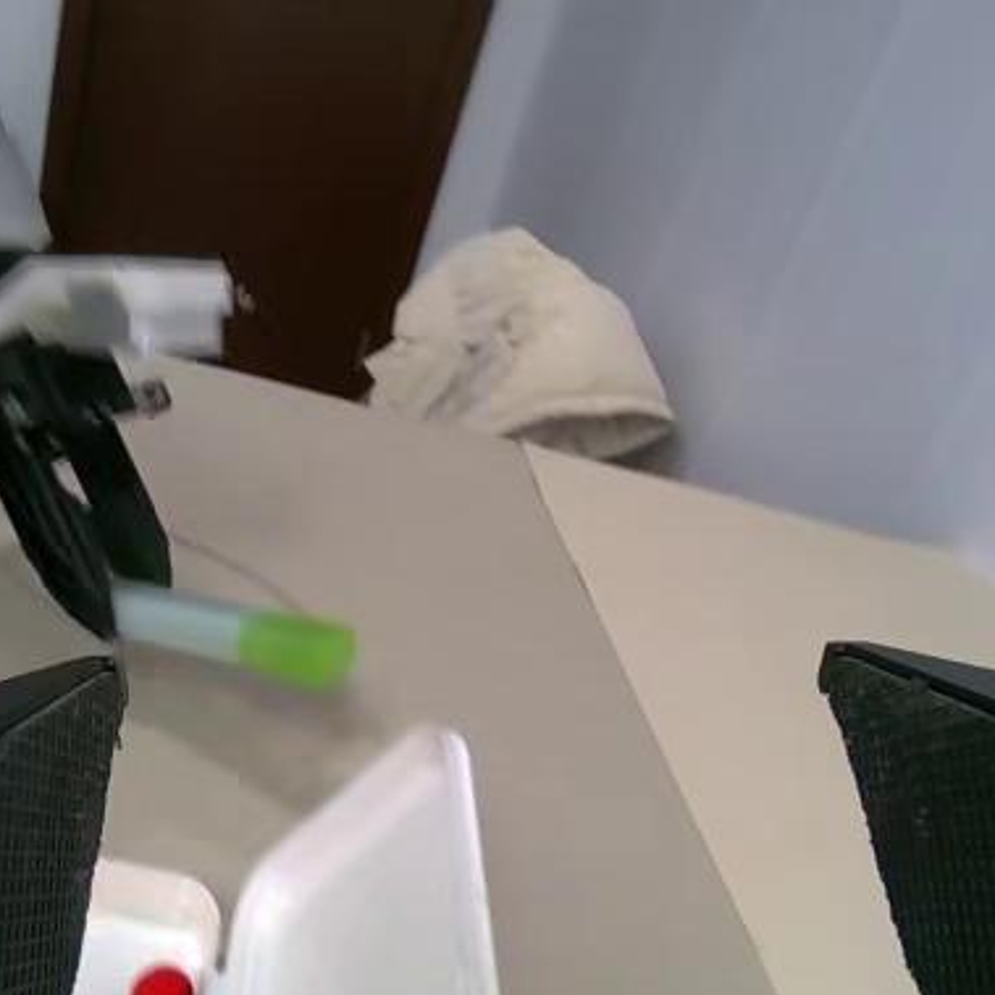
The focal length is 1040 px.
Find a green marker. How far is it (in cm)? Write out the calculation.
Location: (292, 649)
Endpoints: (116, 609), (352, 663)
Size in the image = sqrt((352 - 116)^2 + (663 - 609)^2) = 242 px
Actual size: about 8.6 cm
Distance = focal length * actual size / size in the image = 1040 * 8.6 / 242 = 37.0 cm
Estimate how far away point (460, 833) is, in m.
0.230
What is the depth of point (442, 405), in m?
1.178
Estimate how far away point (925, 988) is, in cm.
8.4
